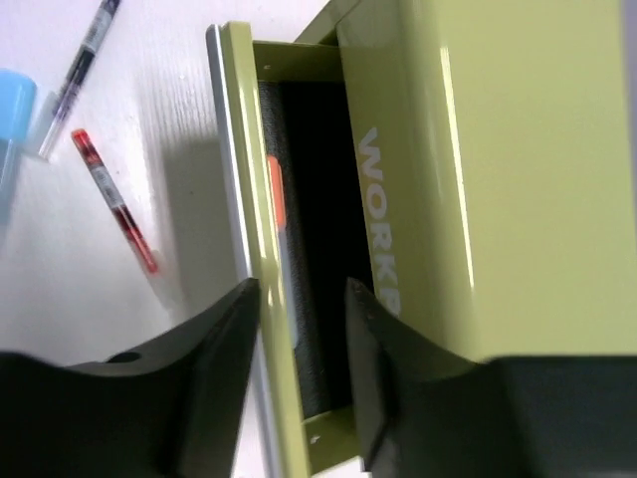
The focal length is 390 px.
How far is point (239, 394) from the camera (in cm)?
11.1
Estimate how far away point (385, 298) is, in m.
0.204
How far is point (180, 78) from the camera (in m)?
0.305
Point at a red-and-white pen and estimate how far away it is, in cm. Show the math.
Location: (83, 141)
Edges: (76, 130), (154, 273)
Apparent size = √((154 − 76)² + (273 − 130)²) = 163 px
Actual size ≈ 11.3 cm
Depth = focal length × actual size ÷ apparent size = 390 × 11.3 ÷ 163 = 27.0 cm
